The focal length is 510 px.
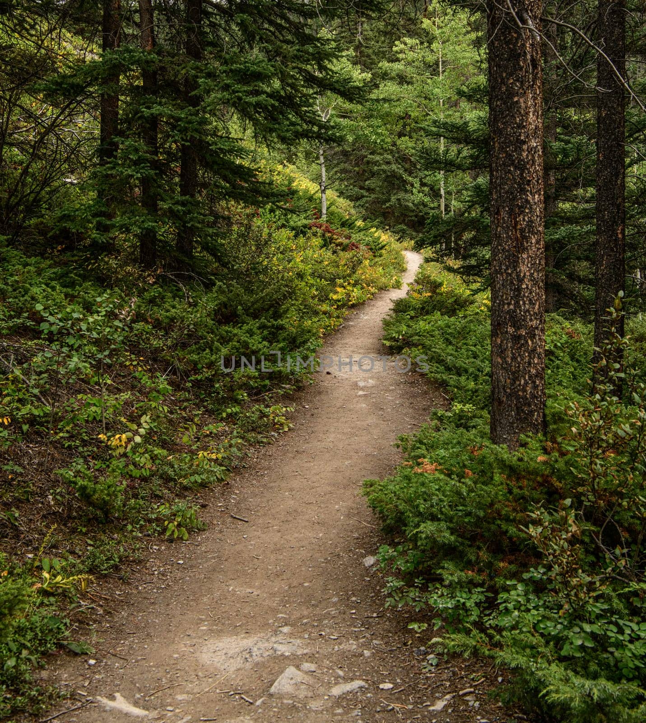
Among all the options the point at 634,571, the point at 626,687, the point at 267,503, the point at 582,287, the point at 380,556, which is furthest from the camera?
the point at 582,287

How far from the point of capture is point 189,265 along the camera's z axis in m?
10.0

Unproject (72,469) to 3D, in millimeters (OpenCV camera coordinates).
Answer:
(-2647, 1140, 5371)

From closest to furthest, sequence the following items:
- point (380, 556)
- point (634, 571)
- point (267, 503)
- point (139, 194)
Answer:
1. point (634, 571)
2. point (380, 556)
3. point (267, 503)
4. point (139, 194)

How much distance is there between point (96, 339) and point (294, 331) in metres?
3.89

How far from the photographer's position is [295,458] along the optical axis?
7883mm

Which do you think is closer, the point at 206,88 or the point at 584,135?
the point at 206,88

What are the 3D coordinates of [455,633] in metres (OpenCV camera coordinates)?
(0.93, 1.90, 3.57)

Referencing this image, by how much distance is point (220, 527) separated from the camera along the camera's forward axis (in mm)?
6004

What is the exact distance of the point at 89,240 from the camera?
30.4ft

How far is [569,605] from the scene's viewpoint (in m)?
3.01

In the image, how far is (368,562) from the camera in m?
5.11

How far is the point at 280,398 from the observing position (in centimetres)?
961

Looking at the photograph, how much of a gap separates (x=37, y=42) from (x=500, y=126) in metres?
9.55

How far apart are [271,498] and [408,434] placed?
2590mm

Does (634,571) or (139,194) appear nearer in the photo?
(634,571)

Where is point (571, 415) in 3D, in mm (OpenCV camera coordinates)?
(1985, 431, 4070)

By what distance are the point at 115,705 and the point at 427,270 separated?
55.3 feet

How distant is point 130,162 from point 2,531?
20.5 ft

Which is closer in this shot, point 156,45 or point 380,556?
point 380,556

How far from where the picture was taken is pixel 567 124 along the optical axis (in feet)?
39.6

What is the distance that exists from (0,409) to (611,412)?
5491 mm

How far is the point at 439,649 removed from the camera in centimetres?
359
